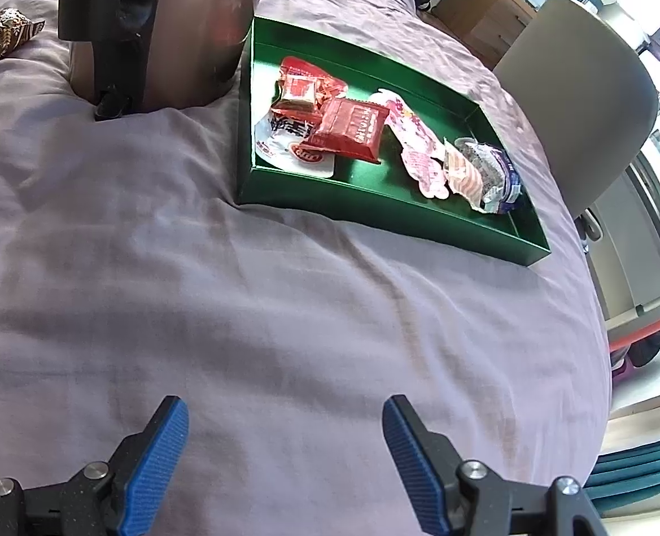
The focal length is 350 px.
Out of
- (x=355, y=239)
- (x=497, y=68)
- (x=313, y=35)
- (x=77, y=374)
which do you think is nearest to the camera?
(x=77, y=374)

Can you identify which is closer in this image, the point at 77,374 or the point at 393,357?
the point at 77,374

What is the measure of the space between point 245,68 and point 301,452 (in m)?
0.26

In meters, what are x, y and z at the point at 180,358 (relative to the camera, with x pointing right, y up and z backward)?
(-0.064, -0.038, -0.135)

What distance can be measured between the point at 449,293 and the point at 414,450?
0.17 meters

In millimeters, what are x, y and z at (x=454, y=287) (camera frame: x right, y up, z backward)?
(90, -12, -240)

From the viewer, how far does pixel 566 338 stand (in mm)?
304

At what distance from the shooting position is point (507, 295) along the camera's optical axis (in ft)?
0.90

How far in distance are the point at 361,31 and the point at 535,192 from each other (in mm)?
318

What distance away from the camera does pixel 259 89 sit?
258 mm

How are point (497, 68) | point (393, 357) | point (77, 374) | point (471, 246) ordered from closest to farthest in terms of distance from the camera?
point (77, 374)
point (393, 357)
point (471, 246)
point (497, 68)

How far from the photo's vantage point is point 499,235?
0.873ft

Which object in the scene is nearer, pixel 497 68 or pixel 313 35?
pixel 313 35

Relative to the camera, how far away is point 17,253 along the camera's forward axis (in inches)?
4.71

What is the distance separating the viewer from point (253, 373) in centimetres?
14.6

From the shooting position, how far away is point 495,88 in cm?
58.2

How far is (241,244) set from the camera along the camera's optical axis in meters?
0.17

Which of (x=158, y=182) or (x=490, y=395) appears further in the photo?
(x=490, y=395)

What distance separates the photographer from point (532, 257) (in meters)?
0.31

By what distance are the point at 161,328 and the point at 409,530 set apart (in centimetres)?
16.4

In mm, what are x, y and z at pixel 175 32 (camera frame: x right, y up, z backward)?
(-88, 151, -165)

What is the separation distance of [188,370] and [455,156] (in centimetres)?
28.5

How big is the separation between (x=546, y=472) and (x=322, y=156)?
0.31 m
